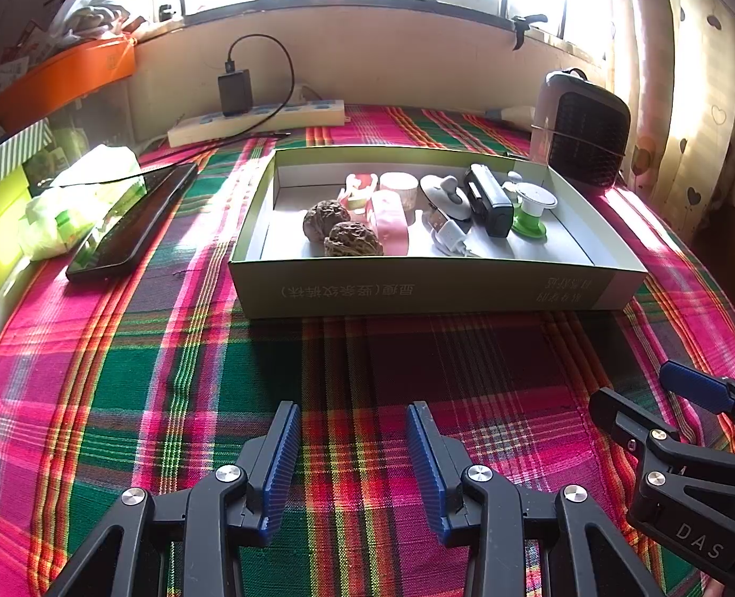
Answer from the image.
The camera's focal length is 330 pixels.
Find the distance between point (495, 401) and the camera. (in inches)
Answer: 5.2 inches.
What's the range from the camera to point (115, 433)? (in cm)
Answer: I'd estimate 10.8 centimeters.
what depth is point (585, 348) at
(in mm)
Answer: I'd estimate 155 millimeters.
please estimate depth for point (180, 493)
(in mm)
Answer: Point (180, 493) sits about 65 millimeters away.
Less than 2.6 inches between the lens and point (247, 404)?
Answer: no
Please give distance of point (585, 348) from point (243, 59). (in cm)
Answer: My estimate is 59.6 centimeters.
